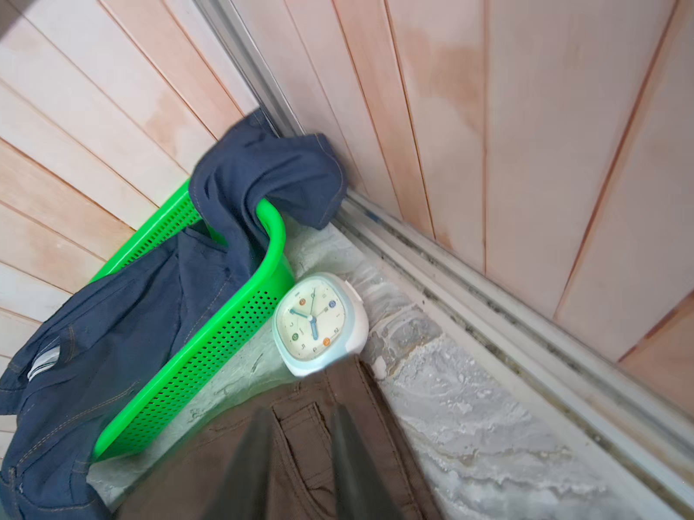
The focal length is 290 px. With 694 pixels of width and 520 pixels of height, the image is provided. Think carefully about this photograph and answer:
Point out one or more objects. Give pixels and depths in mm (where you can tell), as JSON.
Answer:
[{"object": "trousers", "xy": [183, 486], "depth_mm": 265}, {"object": "green basket", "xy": [220, 342]}, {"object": "white clock", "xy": [319, 324], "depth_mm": 300}]

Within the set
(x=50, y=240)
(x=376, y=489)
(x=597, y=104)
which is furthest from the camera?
(x=50, y=240)

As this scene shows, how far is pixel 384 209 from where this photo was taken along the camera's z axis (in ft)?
1.463

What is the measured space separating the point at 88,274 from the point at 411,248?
48.9cm

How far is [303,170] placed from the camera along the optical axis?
342 mm

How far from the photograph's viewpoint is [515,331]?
0.313 m

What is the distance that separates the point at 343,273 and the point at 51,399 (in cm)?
38.1

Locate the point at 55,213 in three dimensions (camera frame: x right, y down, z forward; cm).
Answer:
(-40.0, -6.0, 34.0)

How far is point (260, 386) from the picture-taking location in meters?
0.325

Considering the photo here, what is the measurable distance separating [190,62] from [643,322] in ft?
1.667

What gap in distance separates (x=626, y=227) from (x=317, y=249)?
277 mm

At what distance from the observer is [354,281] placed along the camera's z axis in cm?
34.5

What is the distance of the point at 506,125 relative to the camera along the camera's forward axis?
19.3cm

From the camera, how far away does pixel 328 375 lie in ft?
0.915

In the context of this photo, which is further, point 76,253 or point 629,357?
point 76,253

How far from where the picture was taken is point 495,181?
0.235m

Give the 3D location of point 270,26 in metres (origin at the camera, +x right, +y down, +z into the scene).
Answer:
(-0.084, -0.238, 0.302)

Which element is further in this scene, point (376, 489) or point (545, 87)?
point (545, 87)
